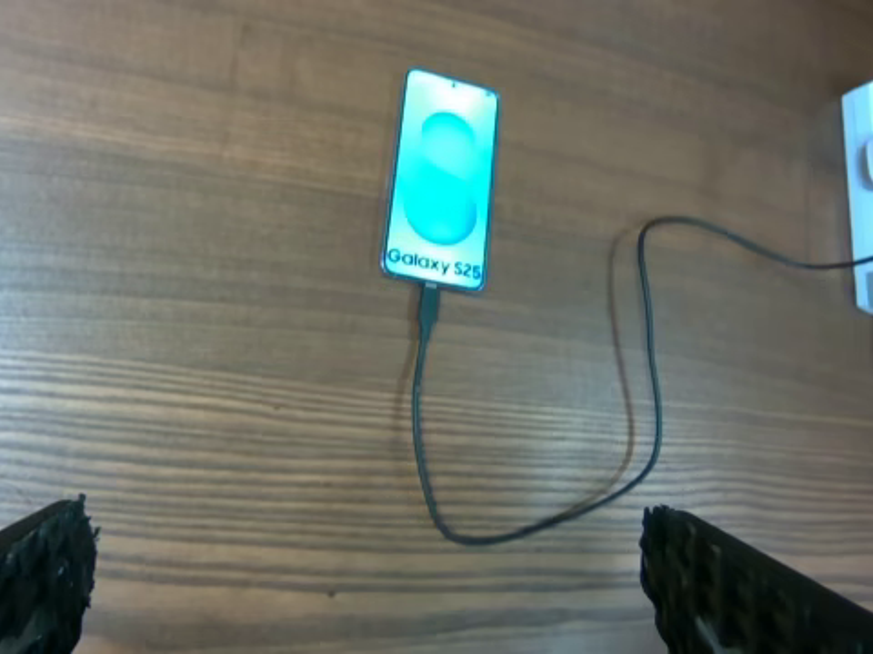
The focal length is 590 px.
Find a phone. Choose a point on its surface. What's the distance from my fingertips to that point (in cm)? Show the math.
Where the fingertips would meet: pixel (373, 537), depth ≈ 9.5 cm
Phone: pixel (444, 151), depth ≈ 39.2 cm
Forward = object depth − fingertip depth = 39.2 − 9.5 = 29.7 cm
Right of the fingertips ≈ 4.4 cm
Down from the fingertips ≈ -15.2 cm
Straight-line distance = √(forward² + right² + down²) = √(29.7² + 4.4² + (-15.2)²) = 33.7 cm
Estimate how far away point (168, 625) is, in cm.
31.0
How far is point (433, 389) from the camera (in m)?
0.37
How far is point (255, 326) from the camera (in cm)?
34.6
